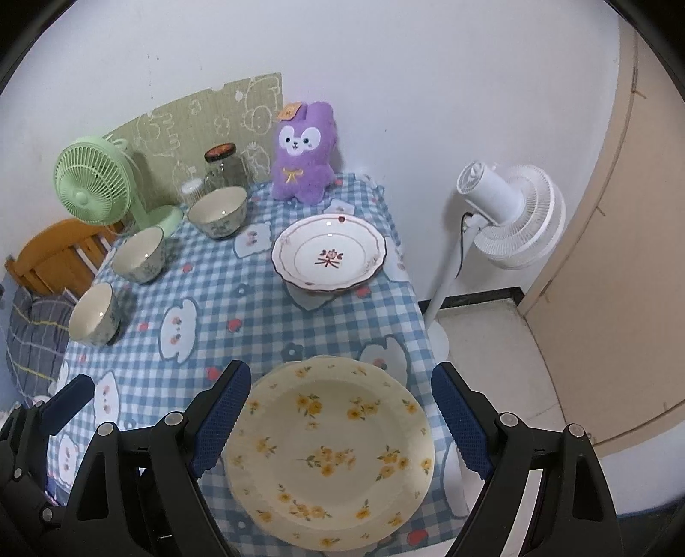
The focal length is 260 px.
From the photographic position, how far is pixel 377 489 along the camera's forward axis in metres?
0.206

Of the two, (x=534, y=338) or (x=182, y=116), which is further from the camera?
(x=534, y=338)

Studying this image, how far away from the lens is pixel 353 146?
1.849 ft

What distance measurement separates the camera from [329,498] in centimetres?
20.8

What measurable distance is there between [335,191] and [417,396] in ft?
1.493

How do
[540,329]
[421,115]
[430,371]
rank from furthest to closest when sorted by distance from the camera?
1. [540,329]
2. [421,115]
3. [430,371]

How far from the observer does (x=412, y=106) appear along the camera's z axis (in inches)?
19.11

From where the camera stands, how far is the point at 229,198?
482mm

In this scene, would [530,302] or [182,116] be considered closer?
[182,116]

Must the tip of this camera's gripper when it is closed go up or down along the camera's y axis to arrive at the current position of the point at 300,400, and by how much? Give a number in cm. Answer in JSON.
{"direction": "down", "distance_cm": 7.9}

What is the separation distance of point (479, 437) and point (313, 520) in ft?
0.717

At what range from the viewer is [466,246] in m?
0.641

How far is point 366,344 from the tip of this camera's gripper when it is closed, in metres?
0.211

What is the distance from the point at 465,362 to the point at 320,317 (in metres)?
0.943

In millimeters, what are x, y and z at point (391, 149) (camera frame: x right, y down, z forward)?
(126, -358, 578)

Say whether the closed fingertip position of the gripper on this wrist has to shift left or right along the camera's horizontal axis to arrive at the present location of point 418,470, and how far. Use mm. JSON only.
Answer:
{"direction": "right", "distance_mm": 73}

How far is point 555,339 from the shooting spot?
919 mm

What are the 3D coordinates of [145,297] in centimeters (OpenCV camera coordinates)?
(-37.2, 0.7, 40.3)

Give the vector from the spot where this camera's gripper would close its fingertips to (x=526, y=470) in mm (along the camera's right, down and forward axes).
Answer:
(50, 12, -83)

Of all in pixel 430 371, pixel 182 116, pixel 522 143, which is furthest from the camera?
pixel 522 143

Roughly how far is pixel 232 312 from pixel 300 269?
0.126m

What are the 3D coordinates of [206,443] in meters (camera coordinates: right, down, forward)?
(-0.044, 0.049, 0.068)

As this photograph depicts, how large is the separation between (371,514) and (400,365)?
18.3 cm

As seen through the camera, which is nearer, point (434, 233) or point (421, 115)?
point (421, 115)

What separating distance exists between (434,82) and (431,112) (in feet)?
0.268

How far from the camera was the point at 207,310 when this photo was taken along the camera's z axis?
1.243 feet

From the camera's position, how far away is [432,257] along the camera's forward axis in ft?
2.997
